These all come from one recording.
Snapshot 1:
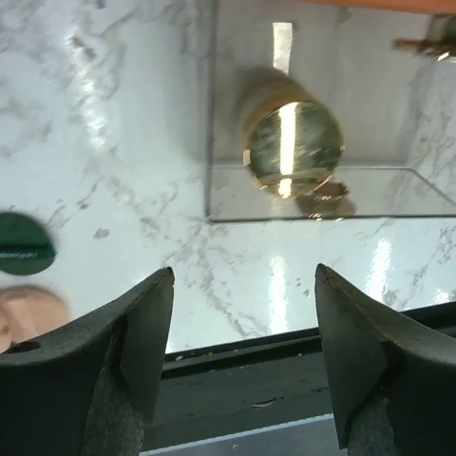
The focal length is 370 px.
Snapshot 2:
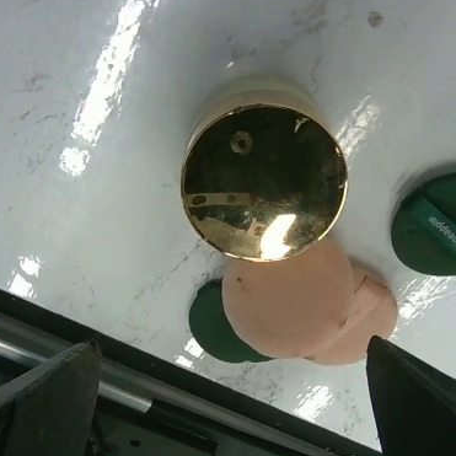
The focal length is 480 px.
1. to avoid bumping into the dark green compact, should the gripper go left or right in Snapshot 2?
left
